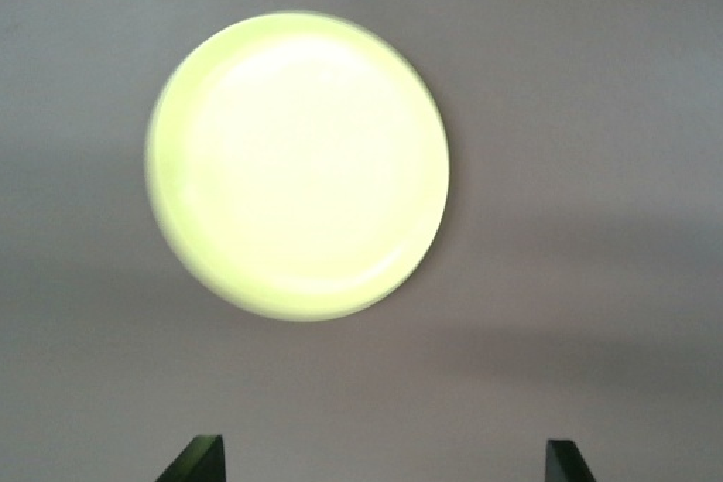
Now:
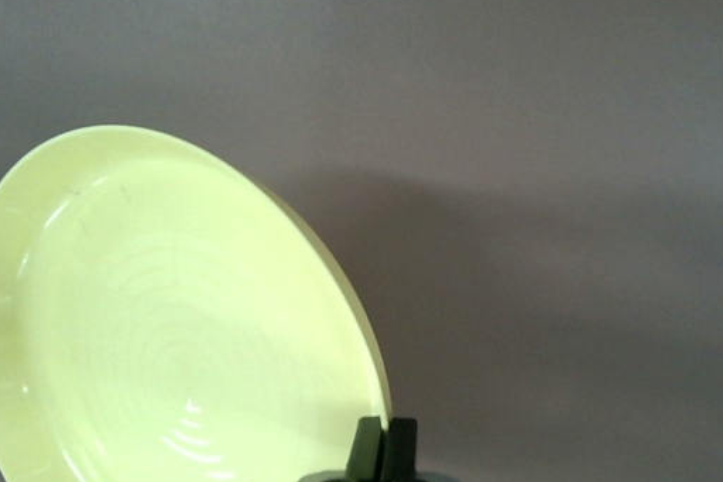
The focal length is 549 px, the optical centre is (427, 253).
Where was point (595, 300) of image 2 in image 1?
[628, 226]
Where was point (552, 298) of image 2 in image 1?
[586, 228]
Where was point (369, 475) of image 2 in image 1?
on the gripper
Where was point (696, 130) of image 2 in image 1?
[713, 46]
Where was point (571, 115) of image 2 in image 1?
[589, 41]
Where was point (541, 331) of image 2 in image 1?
[578, 263]
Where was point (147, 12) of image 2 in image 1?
out of view
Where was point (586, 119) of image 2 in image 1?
[605, 44]
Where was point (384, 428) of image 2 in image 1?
on the gripper
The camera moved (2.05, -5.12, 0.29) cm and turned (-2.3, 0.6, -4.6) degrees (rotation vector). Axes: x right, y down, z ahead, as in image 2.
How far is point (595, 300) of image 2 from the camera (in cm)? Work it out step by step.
In image 1: (628, 226)
Lens distortion: small
Without the rotation = (628, 226) rotated by (2.3, -0.6, 4.6) degrees = (624, 220)
Disparity in y = 220 - 300 = -80 px
Pixels from centre = 220 - 253 = -33 px
Depth = (focal length * move down - pixels from centre * move ahead) / disparity = (549 * (-5.12) - (-33) * 0.29) / (-80) = (-2810.88 - (-9.57)) / (-80) = -2801.31 / (-80) = 35.0 cm
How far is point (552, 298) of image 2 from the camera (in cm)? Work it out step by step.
In image 1: (586, 228)
Lens distortion: small
Without the rotation = (586, 228) rotated by (2.3, -0.6, 4.6) degrees = (583, 219)
Disparity in y = 219 - 298 = -79 px
Pixels from centre = 219 - 253 = -34 px
Depth = (focal length * move down - pixels from centre * move ahead) / disparity = (549 * (-5.12) - (-34) * 0.29) / (-79) = (-2810.88 - (-9.86)) / (-79) = -2801.02 / (-79) = 35.5 cm
